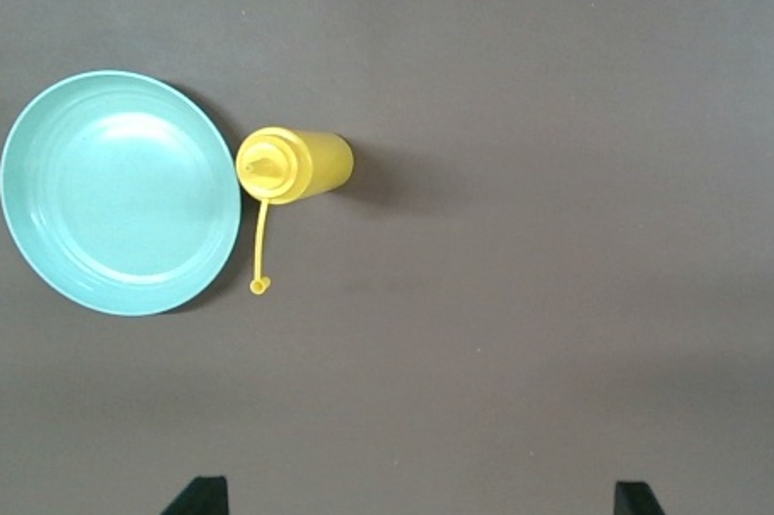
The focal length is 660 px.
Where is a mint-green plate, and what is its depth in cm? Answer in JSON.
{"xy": [119, 189], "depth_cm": 54.7}
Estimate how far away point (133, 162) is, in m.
0.542
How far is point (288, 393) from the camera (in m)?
0.582
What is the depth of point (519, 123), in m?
0.531
